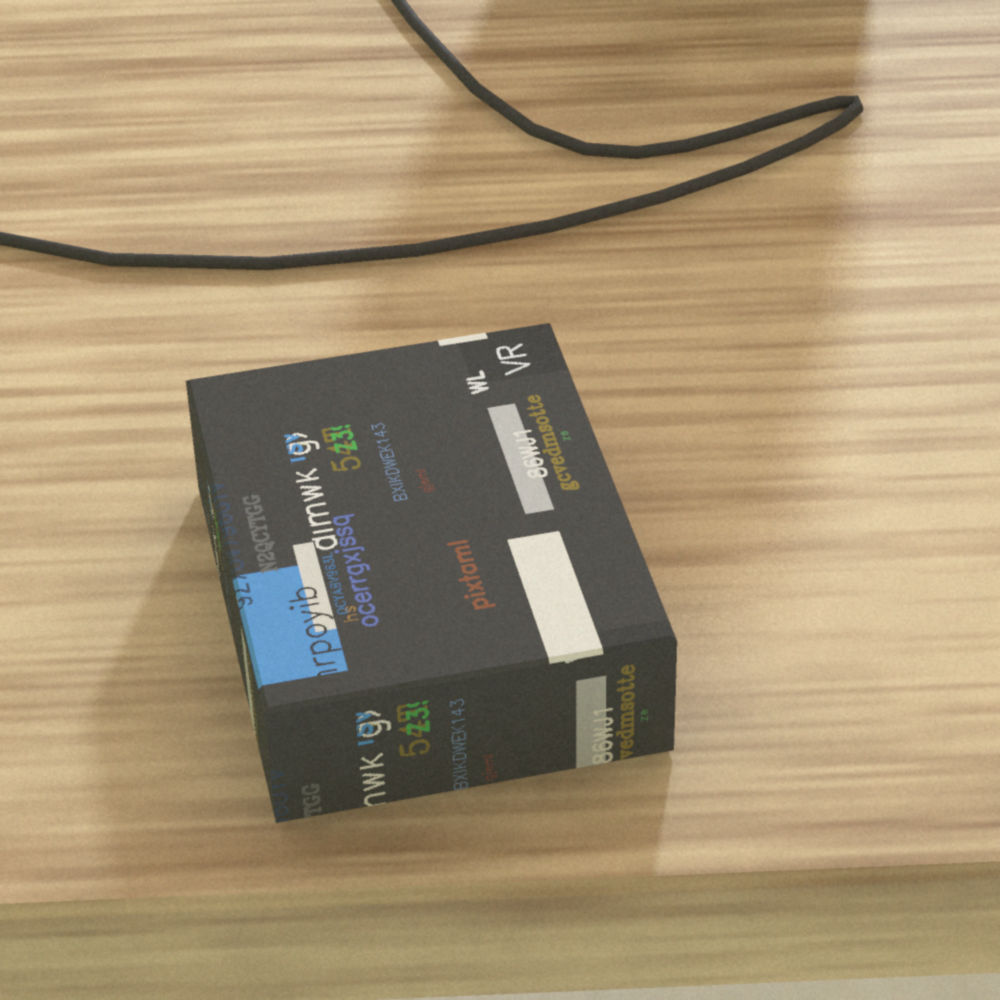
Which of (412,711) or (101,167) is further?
(101,167)

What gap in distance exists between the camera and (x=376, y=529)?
0.519 m

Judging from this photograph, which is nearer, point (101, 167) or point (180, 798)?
point (180, 798)

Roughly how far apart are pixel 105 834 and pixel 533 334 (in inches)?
5.23

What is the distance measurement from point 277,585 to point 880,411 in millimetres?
146

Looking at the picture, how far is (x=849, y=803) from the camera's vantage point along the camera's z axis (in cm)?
50.6

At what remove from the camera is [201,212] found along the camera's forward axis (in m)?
0.645

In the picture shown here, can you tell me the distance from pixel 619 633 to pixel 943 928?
3.07 inches

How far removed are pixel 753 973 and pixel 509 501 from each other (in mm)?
96

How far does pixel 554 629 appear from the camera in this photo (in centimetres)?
49.9

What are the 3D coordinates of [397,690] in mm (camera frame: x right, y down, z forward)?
(-18, 33, 489)

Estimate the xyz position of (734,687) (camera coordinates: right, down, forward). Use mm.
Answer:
(43, 35, 528)

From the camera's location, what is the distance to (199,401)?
54.8cm

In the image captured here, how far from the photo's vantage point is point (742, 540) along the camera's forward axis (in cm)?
55.9

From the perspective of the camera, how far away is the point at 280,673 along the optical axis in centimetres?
49.2

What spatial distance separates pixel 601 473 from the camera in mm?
530

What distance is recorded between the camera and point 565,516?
521 millimetres

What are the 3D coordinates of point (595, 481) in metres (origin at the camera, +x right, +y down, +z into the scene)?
(0.018, -0.003, 0.528)

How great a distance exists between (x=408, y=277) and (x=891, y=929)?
0.196 m

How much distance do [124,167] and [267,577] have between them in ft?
0.591
